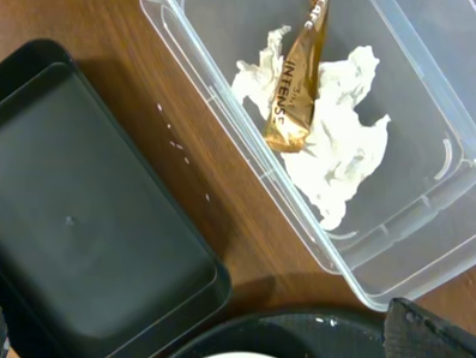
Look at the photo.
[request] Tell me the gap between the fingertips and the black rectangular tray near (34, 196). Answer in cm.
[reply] About 30.3 cm straight-line.
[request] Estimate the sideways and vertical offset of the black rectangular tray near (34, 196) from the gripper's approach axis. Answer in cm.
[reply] Move the gripper 15.1 cm to the left and 9.6 cm down.
